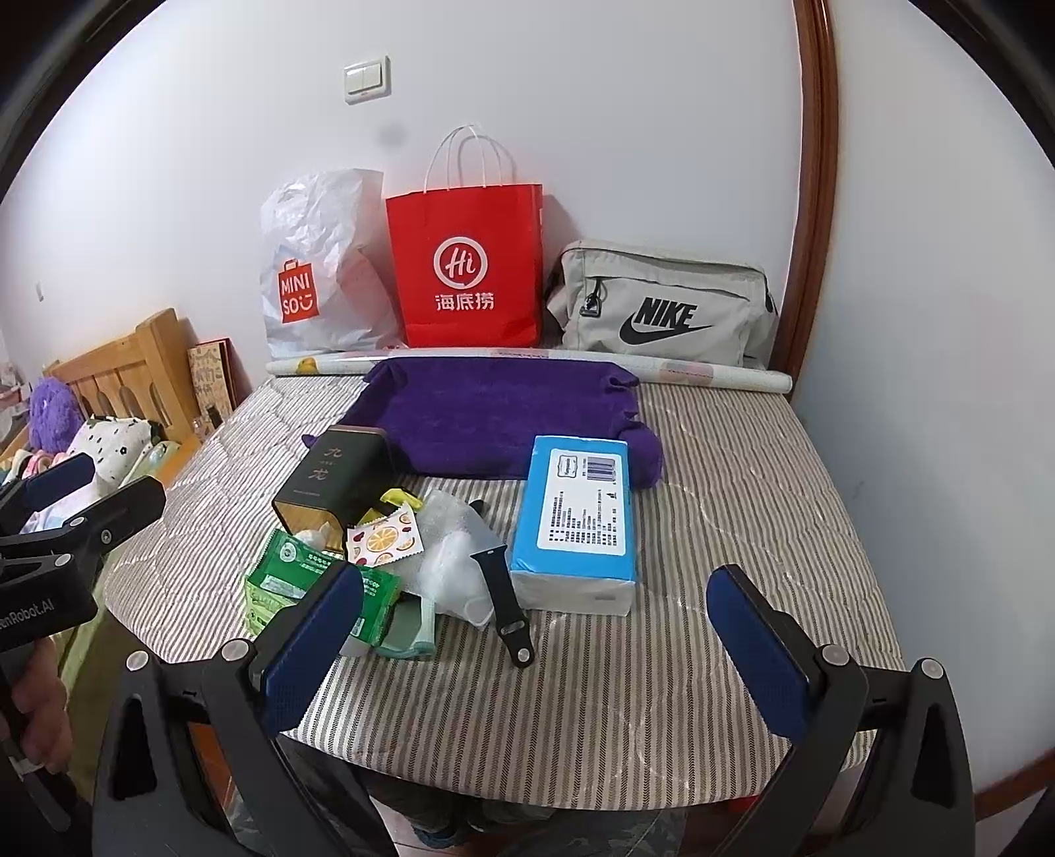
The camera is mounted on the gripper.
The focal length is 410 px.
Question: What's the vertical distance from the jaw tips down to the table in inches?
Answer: About 7.3 inches

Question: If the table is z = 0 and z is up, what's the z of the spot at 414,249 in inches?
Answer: About 7.3 inches

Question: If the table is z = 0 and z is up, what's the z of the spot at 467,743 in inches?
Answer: About 0.0 inches

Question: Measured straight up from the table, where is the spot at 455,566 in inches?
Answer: About 2.1 inches

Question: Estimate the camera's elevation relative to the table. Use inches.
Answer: About 11.6 inches

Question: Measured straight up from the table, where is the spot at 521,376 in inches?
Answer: About 0.7 inches

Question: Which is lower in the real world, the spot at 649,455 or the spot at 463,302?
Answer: The spot at 649,455

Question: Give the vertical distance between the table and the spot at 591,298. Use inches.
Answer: About 4.1 inches

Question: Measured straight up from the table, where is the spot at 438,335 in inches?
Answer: About 1.3 inches

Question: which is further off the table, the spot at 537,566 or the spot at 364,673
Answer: The spot at 537,566

